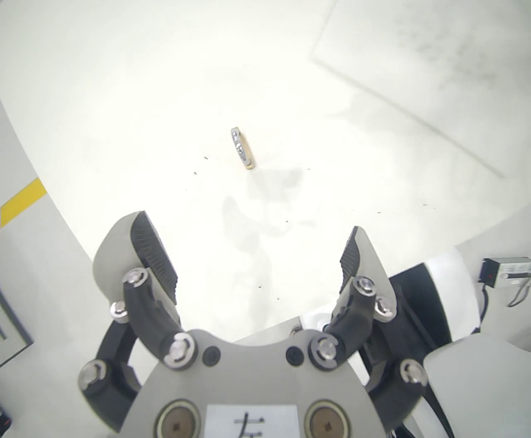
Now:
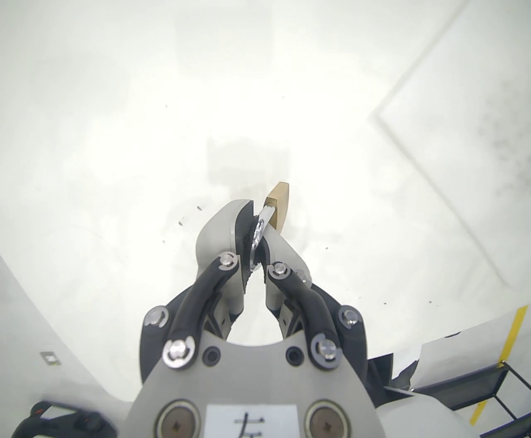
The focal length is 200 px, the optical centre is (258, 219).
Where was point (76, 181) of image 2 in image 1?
[122, 158]
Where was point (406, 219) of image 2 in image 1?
[367, 129]
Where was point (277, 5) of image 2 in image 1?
[226, 12]
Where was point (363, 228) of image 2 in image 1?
[333, 145]
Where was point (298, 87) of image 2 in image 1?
[253, 55]
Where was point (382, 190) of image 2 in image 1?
[337, 110]
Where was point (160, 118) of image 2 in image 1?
[170, 101]
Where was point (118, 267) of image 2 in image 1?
[157, 220]
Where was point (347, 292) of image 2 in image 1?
[339, 207]
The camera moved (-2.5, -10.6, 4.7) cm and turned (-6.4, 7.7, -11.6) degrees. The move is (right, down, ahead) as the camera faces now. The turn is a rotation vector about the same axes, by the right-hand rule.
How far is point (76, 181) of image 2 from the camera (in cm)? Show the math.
Match in image 1: (122, 158)
Lens distortion: too large to triangulate
Depth ≈ 16.4 cm
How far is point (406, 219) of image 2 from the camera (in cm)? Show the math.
Match in image 1: (367, 129)
Lens distortion: small
Without the rotation = (367, 129) rotated by (6.4, -7.7, 11.6) degrees = (356, 129)
Disparity in y = 129 − 219 = -90 px
Pixels from centre = 129 − 219 = -90 px
Depth = (focal length × move down − pixels from centre × move ahead) ÷ disparity = (200 × (-10.6) − (-90) × 4.7) ÷ (-90) = (-2120 − (-423)) ÷ (-90) = -1697 ÷ (-90) = 18.9 cm
